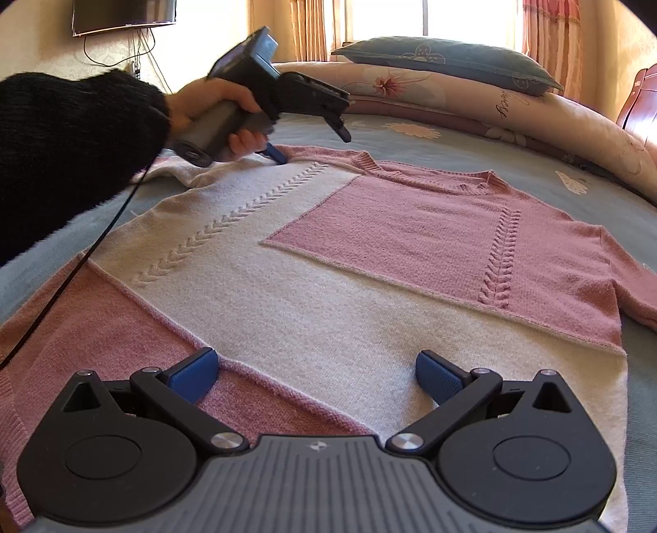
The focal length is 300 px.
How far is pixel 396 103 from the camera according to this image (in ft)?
2.404

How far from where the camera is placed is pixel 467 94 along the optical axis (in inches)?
24.16

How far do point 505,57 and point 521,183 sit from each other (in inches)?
22.13

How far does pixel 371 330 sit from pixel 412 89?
0.788 m

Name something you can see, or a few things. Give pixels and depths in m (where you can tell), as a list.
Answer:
- grey-blue flowered sheet (472, 151): 0.493 m
- grey pillow (447, 61): 0.643 m
- black sleeve (74, 134)
- black cable (105, 232)
- folded floral quilt (472, 101): 0.615 m

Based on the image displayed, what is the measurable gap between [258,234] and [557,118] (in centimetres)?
82.0

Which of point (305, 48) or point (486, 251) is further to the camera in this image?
point (305, 48)

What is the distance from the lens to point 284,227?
248 millimetres

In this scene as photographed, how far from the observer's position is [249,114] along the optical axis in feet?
0.906

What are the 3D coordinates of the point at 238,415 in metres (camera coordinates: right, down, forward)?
(-0.034, 0.057, 0.119)

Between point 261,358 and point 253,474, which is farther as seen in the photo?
point 261,358

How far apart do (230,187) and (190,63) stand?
200.1 cm

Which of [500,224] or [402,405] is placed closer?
[402,405]

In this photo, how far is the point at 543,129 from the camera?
55.3cm

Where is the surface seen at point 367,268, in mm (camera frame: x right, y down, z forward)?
(33, -9, 202)

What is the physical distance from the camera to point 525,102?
54.9cm

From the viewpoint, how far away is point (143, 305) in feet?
0.577

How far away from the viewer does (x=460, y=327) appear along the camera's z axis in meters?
0.154
